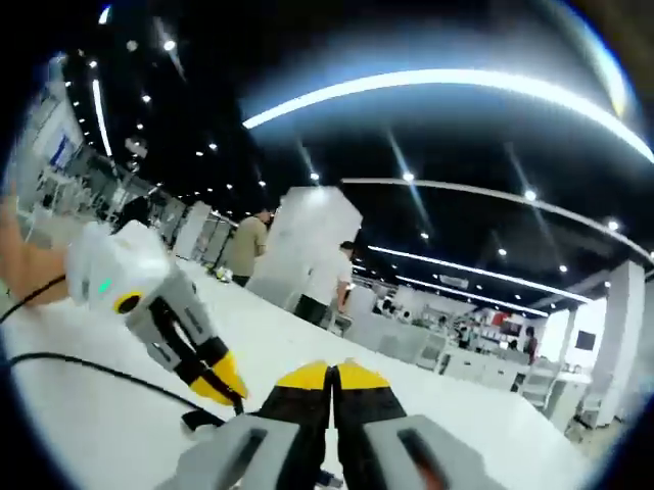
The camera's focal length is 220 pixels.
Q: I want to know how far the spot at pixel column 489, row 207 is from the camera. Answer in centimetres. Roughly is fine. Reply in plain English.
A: Looking through the camera, the spot at pixel column 489, row 207 is about 260 cm away.
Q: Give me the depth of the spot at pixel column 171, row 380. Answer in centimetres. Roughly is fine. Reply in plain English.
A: From where the picture was taken, the spot at pixel column 171, row 380 is about 20 cm away.
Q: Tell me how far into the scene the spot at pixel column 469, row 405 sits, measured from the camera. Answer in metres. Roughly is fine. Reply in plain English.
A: The camera sees the spot at pixel column 469, row 405 at a depth of 0.42 m.
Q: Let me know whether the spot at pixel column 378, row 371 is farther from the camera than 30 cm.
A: Yes.
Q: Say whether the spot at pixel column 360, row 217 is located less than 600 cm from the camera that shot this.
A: Yes.
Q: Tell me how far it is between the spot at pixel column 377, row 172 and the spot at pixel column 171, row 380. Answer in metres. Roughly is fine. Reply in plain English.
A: Taking depth into account, the spot at pixel column 377, row 172 and the spot at pixel column 171, row 380 are 3.45 m apart.
